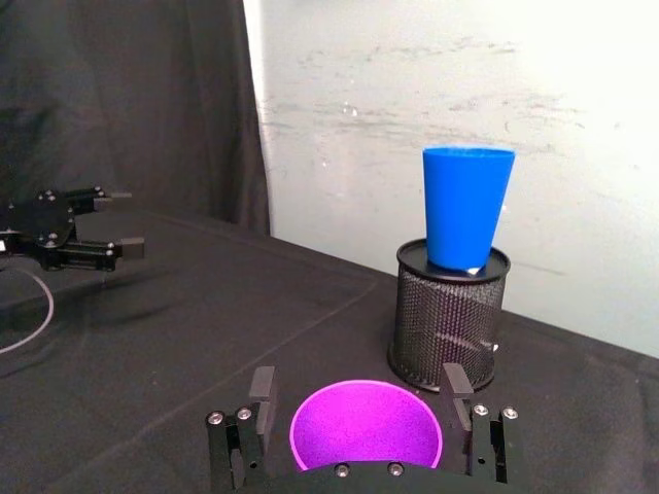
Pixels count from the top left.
In terms of distance to the camera, between the cup at (366, 426) and the surface at (449, 58) the larger belongs to the surface at (449, 58).
In terms of distance to the camera, between the surface at (388, 255) and the surface at (237, 352) the larger belongs to the surface at (388, 255).
In terms of distance to the camera, between the surface at (132, 114) and the surface at (569, 215) the larger belongs to the surface at (132, 114).
In terms of distance to the camera, between the surface at (360, 150) and the surface at (307, 252) the larger belongs to the surface at (360, 150).
